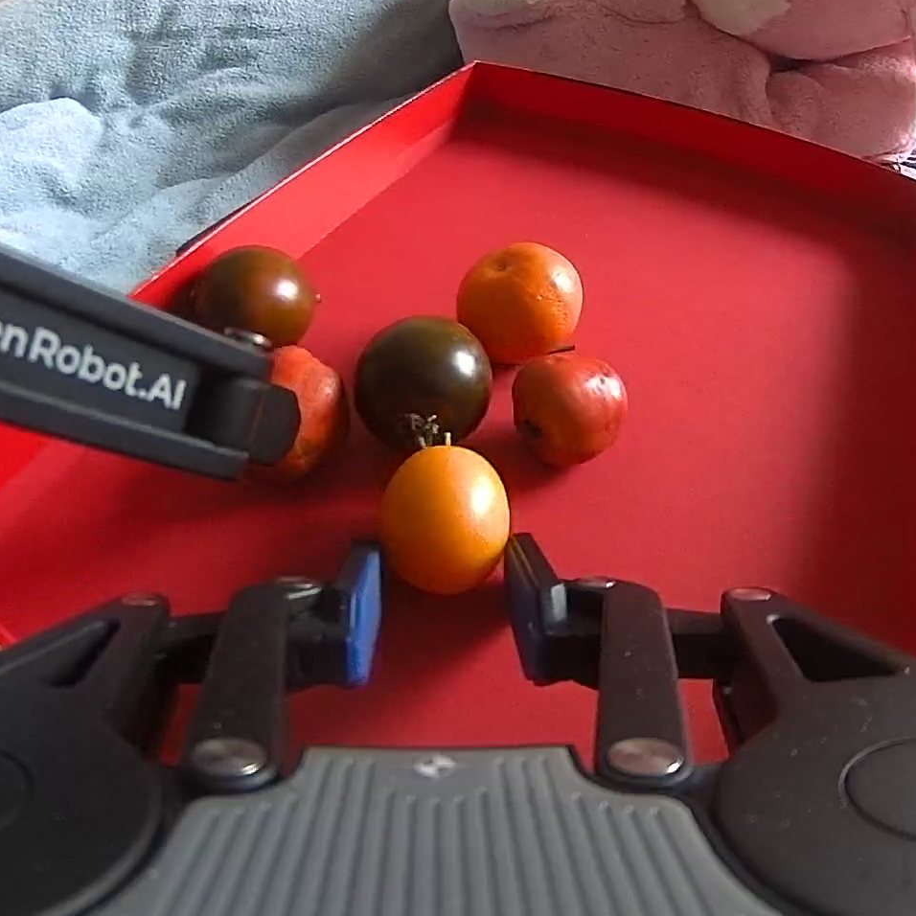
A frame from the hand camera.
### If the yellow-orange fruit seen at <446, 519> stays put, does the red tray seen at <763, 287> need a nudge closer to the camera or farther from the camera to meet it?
Closer.

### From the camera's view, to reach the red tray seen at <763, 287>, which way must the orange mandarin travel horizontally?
Right.

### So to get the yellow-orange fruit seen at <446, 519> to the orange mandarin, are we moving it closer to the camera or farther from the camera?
Farther.

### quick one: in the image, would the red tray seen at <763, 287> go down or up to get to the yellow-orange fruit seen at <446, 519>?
Down.

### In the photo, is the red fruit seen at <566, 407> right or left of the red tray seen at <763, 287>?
Left.

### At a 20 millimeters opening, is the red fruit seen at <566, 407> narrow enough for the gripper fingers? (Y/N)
N.

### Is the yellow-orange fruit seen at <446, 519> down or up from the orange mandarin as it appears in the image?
Down.

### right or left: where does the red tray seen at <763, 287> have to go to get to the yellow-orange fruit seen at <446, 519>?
Left.

